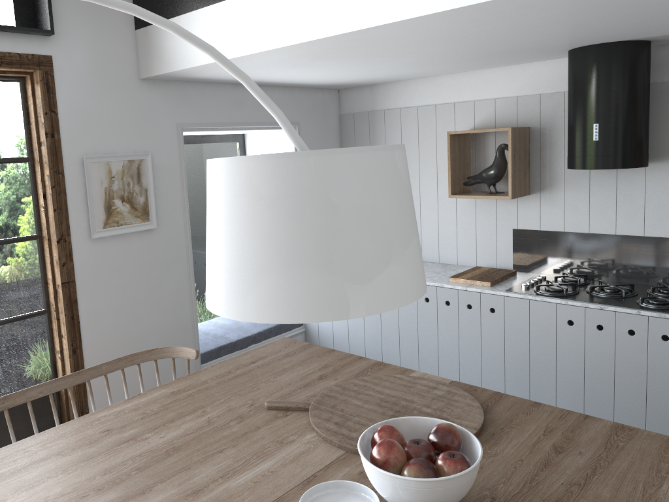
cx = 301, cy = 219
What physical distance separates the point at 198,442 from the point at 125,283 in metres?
1.80

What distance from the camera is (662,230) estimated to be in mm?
3374

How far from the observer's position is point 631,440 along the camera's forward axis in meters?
1.75

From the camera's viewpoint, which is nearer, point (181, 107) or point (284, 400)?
point (284, 400)

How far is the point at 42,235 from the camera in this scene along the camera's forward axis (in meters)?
3.26

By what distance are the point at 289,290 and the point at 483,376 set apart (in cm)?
306

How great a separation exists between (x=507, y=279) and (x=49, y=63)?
306 centimetres

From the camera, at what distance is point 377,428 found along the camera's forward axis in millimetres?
1570

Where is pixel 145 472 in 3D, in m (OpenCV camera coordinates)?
(-0.46, 0.76, 1.73)

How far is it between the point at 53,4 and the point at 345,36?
1.68 m

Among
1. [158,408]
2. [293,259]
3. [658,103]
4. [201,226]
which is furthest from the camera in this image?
[201,226]

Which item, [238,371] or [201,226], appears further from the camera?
[201,226]

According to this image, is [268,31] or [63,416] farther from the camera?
[63,416]

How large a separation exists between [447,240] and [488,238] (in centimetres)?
32

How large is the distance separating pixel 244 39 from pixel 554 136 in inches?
84.2

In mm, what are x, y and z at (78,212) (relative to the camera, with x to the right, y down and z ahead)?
(-1260, -41, 3259)

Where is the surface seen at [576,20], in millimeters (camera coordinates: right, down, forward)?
(1153, -837, 2423)

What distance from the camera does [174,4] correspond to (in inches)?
125

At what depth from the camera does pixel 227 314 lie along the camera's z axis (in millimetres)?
1040

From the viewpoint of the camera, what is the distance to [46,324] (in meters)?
3.30

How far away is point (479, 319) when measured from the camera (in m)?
3.62

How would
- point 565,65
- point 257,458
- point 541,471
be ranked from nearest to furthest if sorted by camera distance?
point 541,471 < point 257,458 < point 565,65

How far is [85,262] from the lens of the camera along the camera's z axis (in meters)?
3.31
